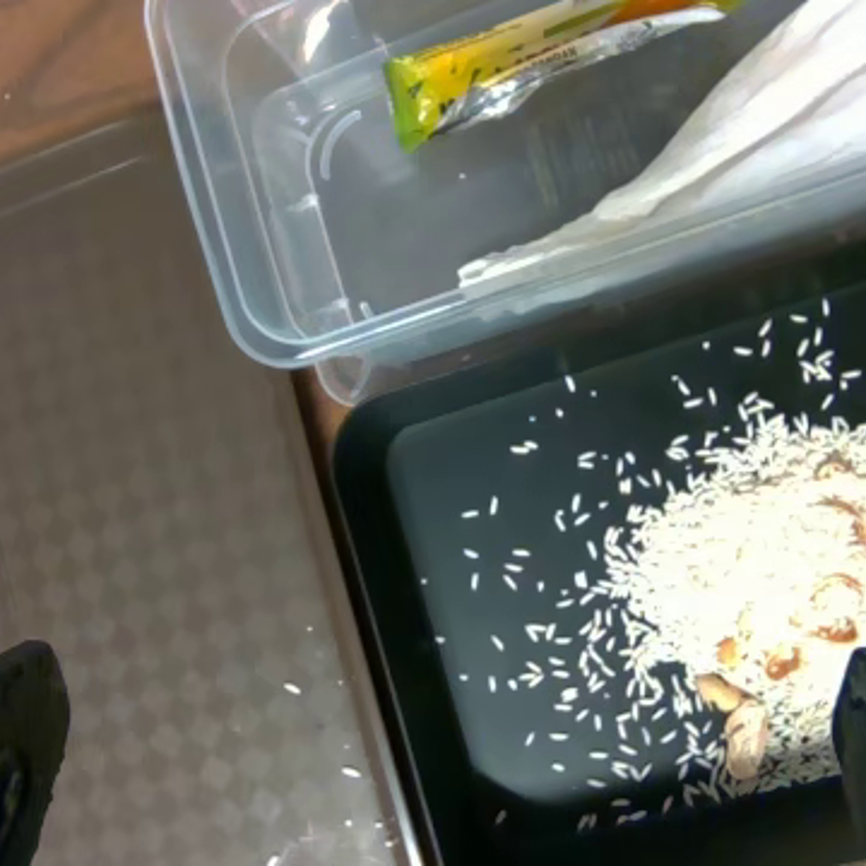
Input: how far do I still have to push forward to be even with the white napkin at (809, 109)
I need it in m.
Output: 0.227 metres
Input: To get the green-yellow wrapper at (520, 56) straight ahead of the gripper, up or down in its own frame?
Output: Up
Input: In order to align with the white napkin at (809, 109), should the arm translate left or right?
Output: Right
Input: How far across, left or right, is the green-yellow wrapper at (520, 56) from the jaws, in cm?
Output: 2.8 centimetres to the right
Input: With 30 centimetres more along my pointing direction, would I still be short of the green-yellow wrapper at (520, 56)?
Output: No
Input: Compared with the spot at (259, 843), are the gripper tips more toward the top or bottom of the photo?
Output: Top
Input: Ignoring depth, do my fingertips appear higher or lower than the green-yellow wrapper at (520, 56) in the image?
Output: Lower
